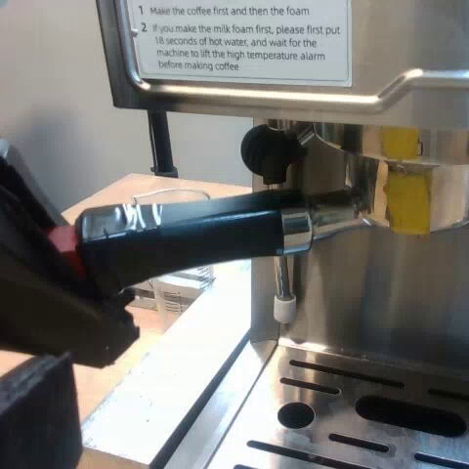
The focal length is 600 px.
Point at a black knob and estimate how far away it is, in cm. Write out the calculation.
Position in the image: (268, 151)
Edge pixels: (244, 135), (289, 165)
Size in the image = sqrt((289 - 244)^2 + (165 - 135)^2) = 54 px
Actual size ≈ 2.7 cm
Depth = focal length * actual size / size in the image = 600 * 2.7 / 54 = 30.0 cm
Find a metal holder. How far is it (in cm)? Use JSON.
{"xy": [424, 200], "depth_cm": 22.4}
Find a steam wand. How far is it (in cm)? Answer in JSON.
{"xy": [282, 283], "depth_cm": 33.9}
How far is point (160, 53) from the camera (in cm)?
18.7
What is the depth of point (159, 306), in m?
0.450
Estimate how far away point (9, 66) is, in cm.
143.9
